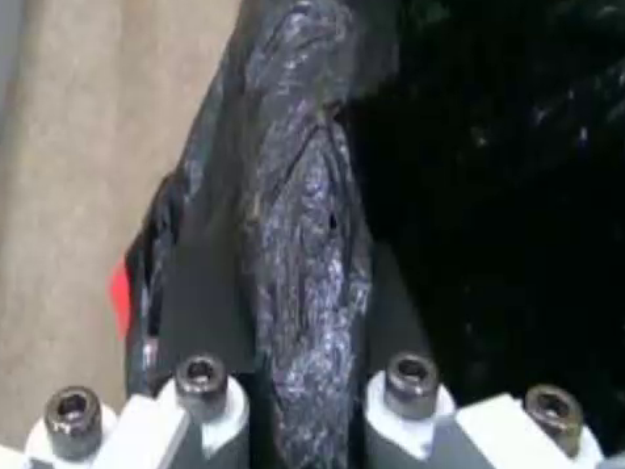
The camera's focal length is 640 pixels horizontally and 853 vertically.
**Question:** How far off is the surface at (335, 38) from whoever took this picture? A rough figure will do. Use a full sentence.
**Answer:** Judging by eye, the surface at (335, 38) is 13 cm from the camera.

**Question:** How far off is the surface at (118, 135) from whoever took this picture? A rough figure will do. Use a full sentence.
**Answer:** Judging by eye, the surface at (118, 135) is 60 cm from the camera.

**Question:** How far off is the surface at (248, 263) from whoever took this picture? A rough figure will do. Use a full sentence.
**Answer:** Judging by eye, the surface at (248, 263) is 11 cm from the camera.

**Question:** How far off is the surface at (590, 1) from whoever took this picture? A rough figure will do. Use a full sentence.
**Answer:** Judging by eye, the surface at (590, 1) is 18 cm from the camera.

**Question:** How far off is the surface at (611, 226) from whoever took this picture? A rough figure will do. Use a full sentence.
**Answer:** Judging by eye, the surface at (611, 226) is 21 cm from the camera.

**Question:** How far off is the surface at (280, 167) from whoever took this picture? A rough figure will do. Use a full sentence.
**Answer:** Judging by eye, the surface at (280, 167) is 11 cm from the camera.

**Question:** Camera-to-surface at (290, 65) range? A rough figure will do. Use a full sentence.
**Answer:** The distance between the lens and the surface at (290, 65) is 12 cm.

